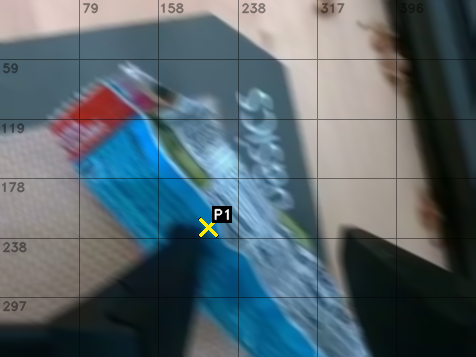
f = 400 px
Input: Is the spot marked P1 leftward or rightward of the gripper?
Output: To center on the spot marked P1, the arm must translate left.
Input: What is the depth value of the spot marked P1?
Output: The spot marked P1 appears at a camera distance of 93 mm.
